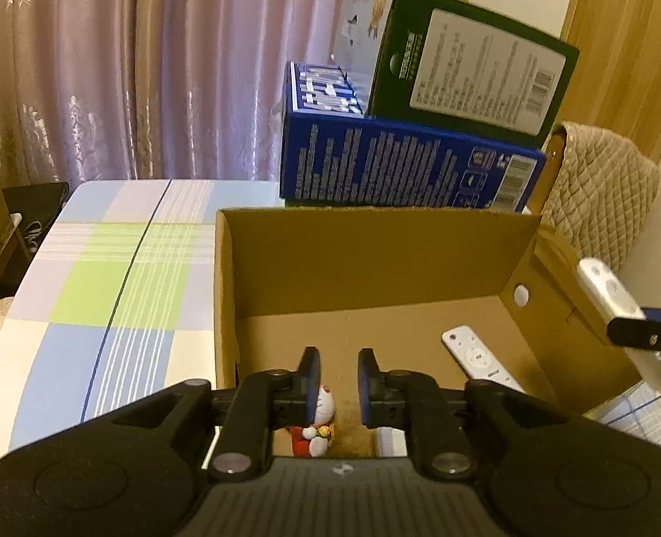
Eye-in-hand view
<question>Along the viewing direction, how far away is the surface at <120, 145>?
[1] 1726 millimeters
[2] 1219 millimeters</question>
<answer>[2]</answer>
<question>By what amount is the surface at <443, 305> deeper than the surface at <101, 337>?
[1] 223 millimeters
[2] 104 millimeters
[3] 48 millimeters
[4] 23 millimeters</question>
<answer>[2]</answer>
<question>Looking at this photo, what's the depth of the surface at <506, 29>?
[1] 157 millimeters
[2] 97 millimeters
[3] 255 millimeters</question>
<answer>[3]</answer>
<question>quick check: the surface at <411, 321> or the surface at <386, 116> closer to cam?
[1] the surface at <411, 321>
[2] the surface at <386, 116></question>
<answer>[2]</answer>
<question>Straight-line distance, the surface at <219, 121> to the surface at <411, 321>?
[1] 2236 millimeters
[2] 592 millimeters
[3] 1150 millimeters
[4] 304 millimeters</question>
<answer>[3]</answer>
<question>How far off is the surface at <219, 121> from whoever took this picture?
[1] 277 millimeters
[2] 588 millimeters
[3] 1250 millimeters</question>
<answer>[3]</answer>
